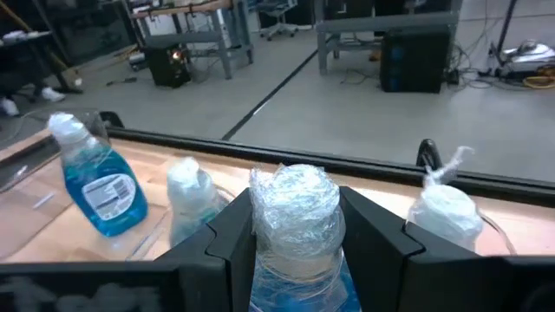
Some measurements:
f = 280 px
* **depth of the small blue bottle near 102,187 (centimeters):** 34.4
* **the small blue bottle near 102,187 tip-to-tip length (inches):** 6.6
